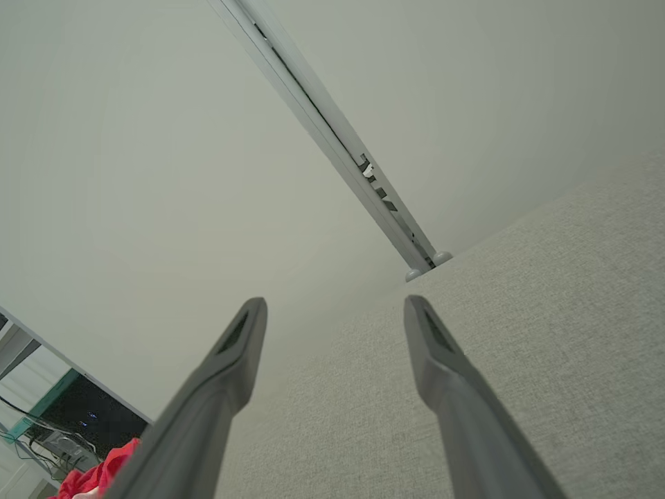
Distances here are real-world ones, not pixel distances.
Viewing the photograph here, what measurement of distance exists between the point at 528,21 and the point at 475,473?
0.69 m

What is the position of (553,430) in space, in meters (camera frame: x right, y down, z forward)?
(0.127, 0.103, 0.185)

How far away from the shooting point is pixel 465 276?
14.72 inches

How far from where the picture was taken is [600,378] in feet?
0.63

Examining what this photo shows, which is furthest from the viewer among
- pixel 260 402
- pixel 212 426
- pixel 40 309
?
pixel 40 309

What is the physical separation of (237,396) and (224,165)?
26.68 inches

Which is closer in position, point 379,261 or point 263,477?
point 263,477

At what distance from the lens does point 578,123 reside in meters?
0.60

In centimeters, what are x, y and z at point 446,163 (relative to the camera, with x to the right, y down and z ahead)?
(21.3, -16.1, 65.4)

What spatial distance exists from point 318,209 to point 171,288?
424mm

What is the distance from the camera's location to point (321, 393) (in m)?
0.36

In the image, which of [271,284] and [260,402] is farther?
[271,284]

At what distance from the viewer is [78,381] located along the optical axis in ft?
5.57

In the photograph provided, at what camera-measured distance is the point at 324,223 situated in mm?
724

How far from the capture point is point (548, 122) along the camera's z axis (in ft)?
1.97

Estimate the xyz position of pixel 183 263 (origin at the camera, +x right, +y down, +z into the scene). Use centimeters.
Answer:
(-34.8, 3.4, 79.6)

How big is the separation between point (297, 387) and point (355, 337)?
0.09 meters

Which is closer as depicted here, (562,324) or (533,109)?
(562,324)

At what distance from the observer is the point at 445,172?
2.168 ft

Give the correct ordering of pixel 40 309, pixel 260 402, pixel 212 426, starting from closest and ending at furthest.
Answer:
pixel 212 426
pixel 260 402
pixel 40 309

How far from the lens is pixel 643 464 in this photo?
5.85 inches

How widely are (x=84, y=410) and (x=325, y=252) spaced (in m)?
1.74

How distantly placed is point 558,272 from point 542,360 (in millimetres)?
96
